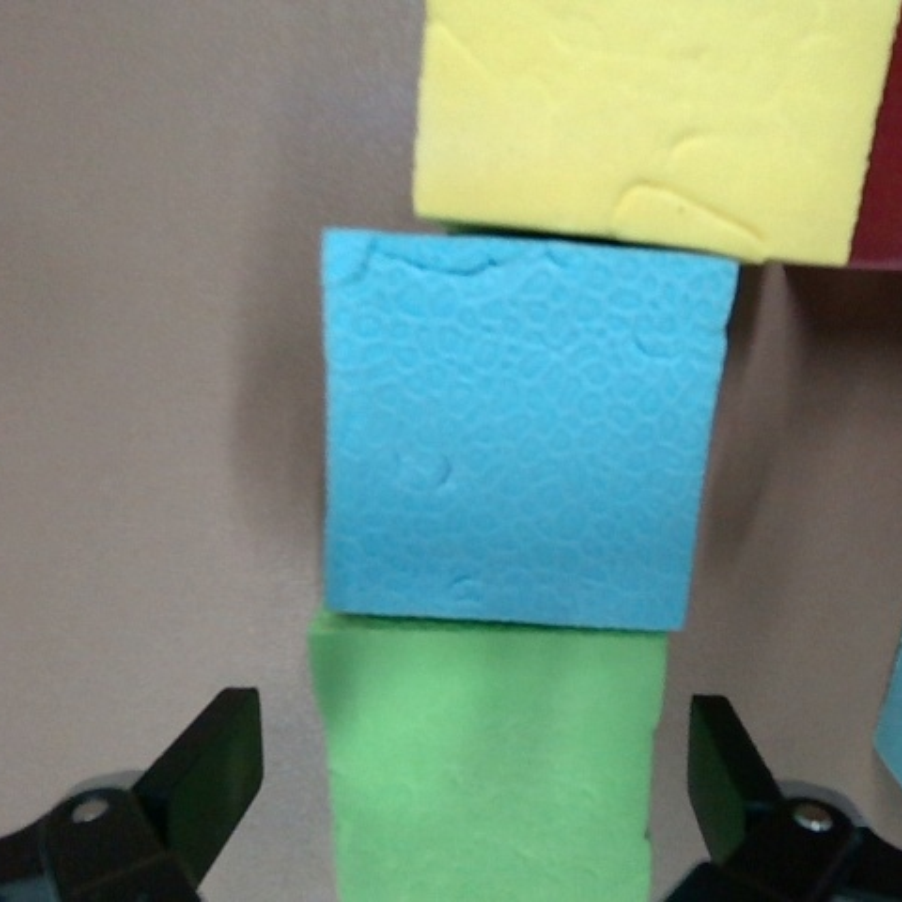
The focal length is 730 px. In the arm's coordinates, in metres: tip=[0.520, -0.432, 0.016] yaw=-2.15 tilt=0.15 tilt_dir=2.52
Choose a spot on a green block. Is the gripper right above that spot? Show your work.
Green block: at (480, 771)
Going straight down, the gripper lands at: (477, 734)
Error right in the picture ≈ 0.004 m
Error up in the picture ≈ 0.016 m, ignoring height (the point only appears below the landing spot because of the viewpoint)
Picture right, in the arm's axes = (cos(yaw), sin(yaw)) = (cos(-2.15), sin(-2.15)) = (-0.547, -0.837)
Picture up, in the arm's axes = (-sin(yaw), cos(yaw)) = (0.837, -0.547)
Move = error right × picture right + error up × picture up = 0.004 × (-0.547, -0.837) + 0.016 × (0.837, -0.547) = (0.011, -0.012) m
Target = tip + move = (0.520, -0.432) + (0.011, -0.012) = (0.531, -0.444) m
Distance to move = √(0.011² + (-0.012)²) = 0.016 m
Lined up (within 0.02 m)? 0.016 < 0.02, so yes
